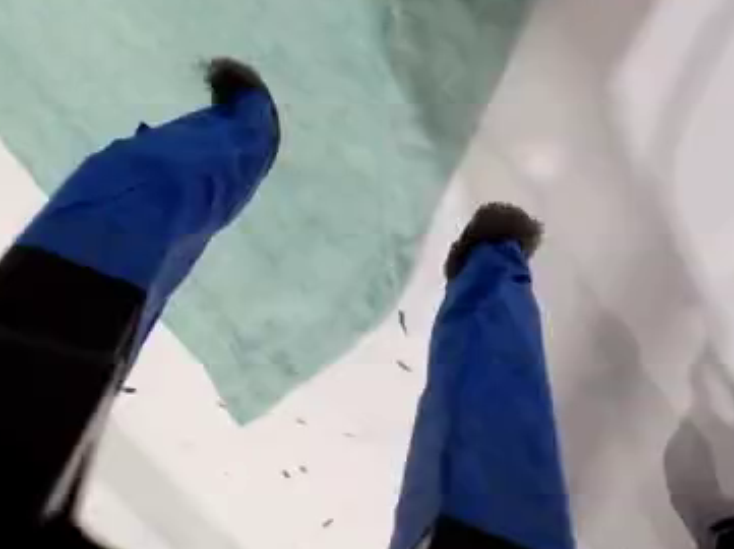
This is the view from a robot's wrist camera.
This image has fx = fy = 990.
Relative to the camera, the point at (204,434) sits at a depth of 39.7cm.
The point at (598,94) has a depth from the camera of 28.4cm.
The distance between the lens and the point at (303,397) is 37.1cm.
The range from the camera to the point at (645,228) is 29.4cm.
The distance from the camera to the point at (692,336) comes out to 30.1cm.
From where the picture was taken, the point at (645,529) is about 33.5cm away.
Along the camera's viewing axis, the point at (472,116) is 30.2cm out.
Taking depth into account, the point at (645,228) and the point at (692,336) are 3.8cm apart.
